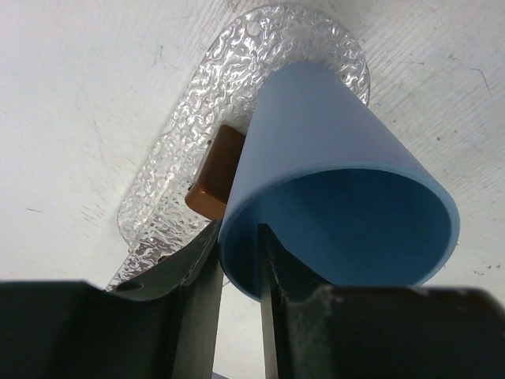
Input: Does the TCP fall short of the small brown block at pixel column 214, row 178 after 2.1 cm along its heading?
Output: Yes.
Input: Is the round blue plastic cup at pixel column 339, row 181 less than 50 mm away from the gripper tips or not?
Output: No.
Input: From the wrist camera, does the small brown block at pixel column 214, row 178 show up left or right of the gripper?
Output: Relative to my fingers, the small brown block at pixel column 214, row 178 is on my left.
